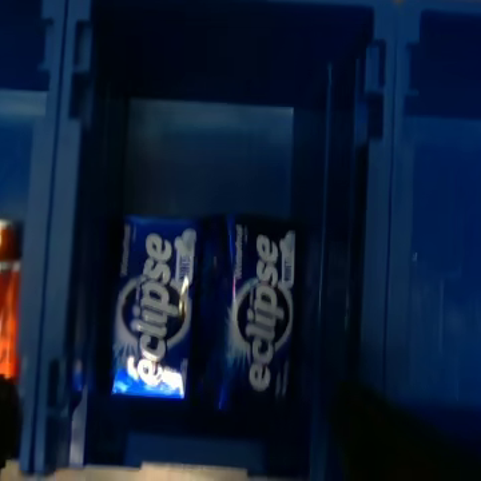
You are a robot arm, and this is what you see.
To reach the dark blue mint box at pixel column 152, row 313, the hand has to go left.
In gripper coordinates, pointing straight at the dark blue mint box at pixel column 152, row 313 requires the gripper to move down.
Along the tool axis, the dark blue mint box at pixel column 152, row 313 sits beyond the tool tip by 7.2 centimeters.
